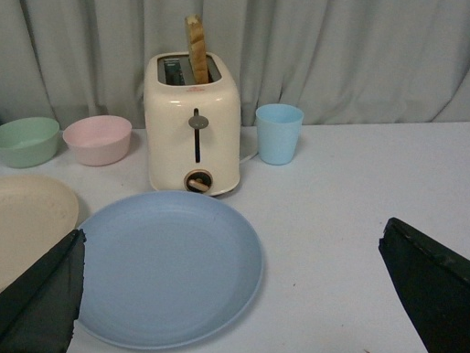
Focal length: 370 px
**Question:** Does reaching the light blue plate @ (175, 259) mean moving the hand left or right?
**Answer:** left

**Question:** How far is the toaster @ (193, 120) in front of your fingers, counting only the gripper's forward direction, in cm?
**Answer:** 33 cm

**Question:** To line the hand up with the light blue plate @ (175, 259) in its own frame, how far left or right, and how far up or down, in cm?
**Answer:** 2 cm to the left; 26 cm down

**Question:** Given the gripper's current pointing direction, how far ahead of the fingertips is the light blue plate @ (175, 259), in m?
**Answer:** 0.23 m

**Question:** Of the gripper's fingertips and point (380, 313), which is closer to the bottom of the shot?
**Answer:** point (380, 313)

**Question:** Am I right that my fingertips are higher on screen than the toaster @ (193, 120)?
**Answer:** no

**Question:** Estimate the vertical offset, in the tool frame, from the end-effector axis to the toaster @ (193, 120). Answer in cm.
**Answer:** 12 cm down

